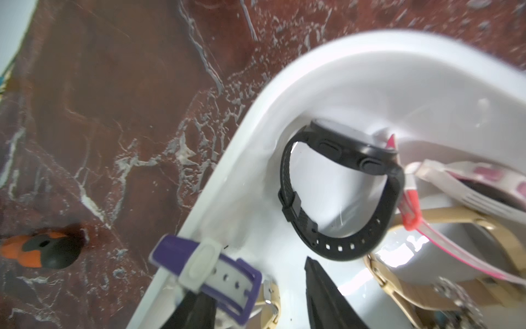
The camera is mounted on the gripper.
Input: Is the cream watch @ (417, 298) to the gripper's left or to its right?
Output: Right.
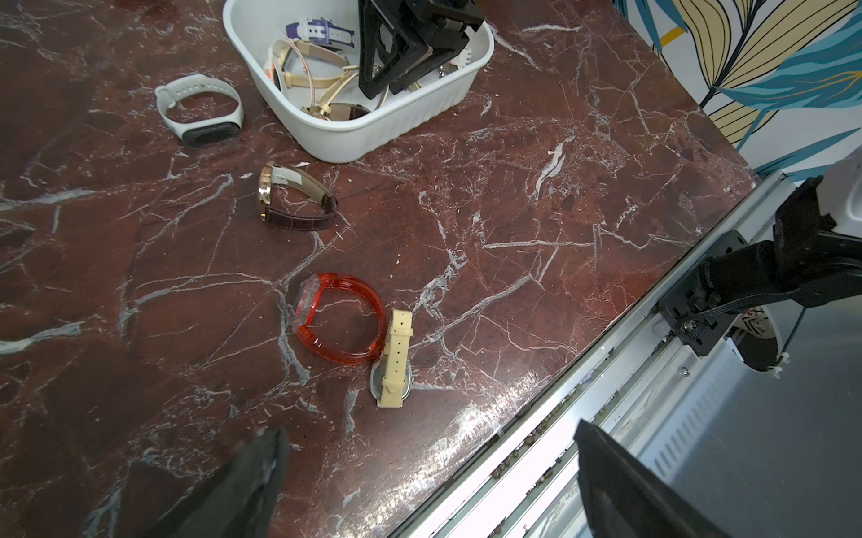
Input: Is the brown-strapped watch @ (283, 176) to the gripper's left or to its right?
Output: Left.
